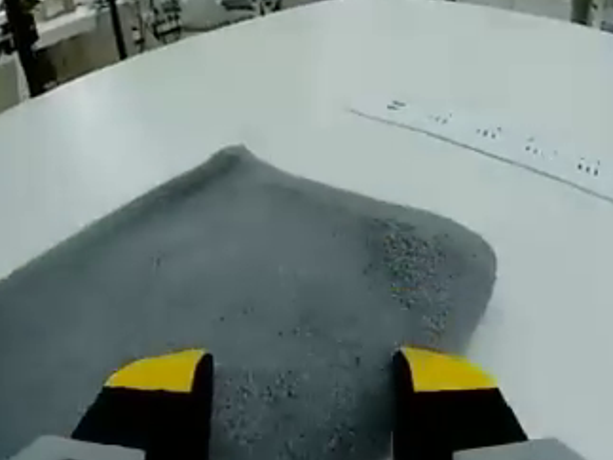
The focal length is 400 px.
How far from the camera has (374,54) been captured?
1.481 feet

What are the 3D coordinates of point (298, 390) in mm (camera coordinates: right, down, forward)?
(-2, 53, 124)

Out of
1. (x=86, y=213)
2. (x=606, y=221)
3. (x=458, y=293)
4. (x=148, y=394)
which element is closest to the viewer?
(x=148, y=394)

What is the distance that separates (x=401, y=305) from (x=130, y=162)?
24.6 centimetres

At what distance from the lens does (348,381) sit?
0.407 feet

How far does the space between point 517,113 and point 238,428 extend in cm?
31.8

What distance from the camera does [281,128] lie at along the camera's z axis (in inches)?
12.42

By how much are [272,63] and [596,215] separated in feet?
1.288

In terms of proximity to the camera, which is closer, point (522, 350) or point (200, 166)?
point (522, 350)

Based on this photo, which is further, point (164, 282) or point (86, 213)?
point (86, 213)

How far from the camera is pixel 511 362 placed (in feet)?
0.462

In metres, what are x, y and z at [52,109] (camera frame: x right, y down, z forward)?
(-0.340, -0.151, 0.439)

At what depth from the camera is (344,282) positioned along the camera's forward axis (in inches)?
6.16

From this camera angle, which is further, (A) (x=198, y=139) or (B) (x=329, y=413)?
(A) (x=198, y=139)

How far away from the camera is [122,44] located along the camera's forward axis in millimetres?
1589

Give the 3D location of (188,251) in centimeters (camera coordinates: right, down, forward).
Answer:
(-5.4, 1.1, 18.0)

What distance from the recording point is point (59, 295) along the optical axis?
0.160 metres

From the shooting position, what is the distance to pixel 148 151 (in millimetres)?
307

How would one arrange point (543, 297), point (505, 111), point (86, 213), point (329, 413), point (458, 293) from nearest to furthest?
point (329, 413) → point (458, 293) → point (543, 297) → point (86, 213) → point (505, 111)

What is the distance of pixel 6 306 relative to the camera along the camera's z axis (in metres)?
0.151

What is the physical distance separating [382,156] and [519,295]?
13.8 cm

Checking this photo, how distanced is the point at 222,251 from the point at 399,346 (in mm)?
89

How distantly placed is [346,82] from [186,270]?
0.286m
